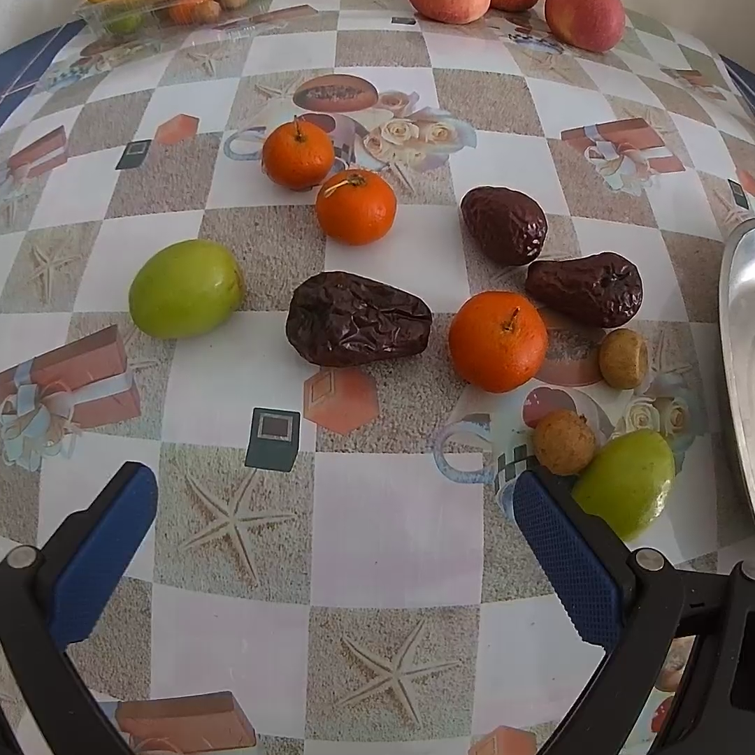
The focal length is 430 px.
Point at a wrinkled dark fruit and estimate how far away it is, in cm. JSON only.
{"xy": [345, 319], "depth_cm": 15.3}
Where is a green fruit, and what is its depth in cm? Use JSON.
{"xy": [186, 291], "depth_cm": 16.1}
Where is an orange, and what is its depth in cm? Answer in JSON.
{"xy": [497, 335], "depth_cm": 14.8}
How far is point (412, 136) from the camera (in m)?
0.23
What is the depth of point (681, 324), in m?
0.17
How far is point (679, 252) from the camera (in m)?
0.19
